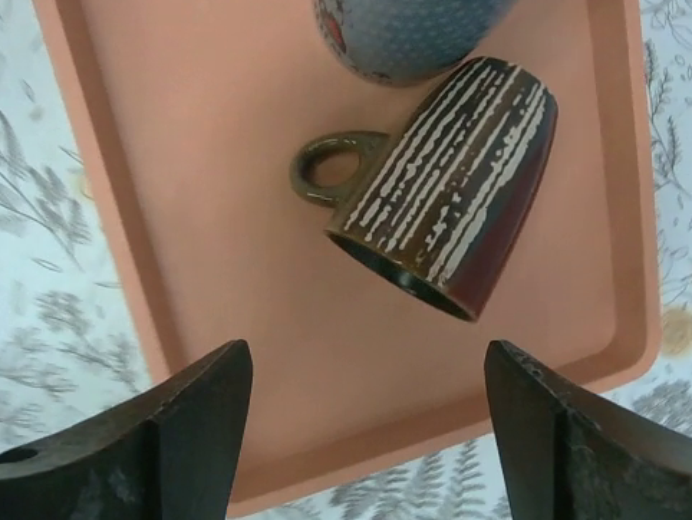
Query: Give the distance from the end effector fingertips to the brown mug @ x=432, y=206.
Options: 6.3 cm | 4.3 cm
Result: 6.3 cm
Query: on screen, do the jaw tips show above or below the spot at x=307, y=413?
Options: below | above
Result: above
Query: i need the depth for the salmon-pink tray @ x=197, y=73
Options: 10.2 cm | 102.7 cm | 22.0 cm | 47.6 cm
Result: 22.0 cm
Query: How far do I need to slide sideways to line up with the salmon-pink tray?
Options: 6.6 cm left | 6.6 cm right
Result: 6.6 cm left
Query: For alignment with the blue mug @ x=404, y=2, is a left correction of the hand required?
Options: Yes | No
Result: No
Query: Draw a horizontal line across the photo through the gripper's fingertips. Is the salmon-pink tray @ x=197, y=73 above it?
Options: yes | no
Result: yes
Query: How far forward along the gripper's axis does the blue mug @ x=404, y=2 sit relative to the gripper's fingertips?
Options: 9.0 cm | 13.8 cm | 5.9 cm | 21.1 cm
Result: 9.0 cm
